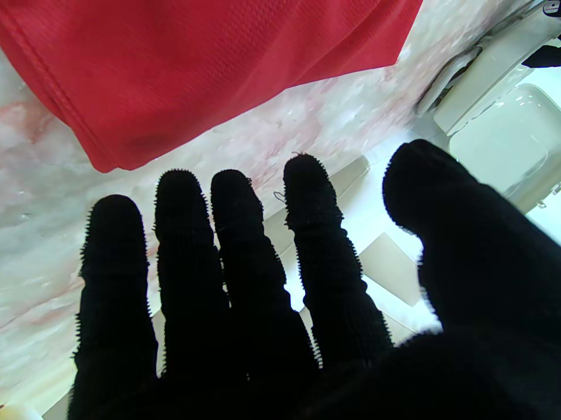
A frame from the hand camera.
### At what distance from the camera does pixel (x=88, y=298) appear? A rough figure will do.
~9 cm

### depth of pixel (x=328, y=112)
A rough figure will do.
~34 cm

### Let me know the depth of pixel (x=267, y=30). A rough figure will do.
~11 cm

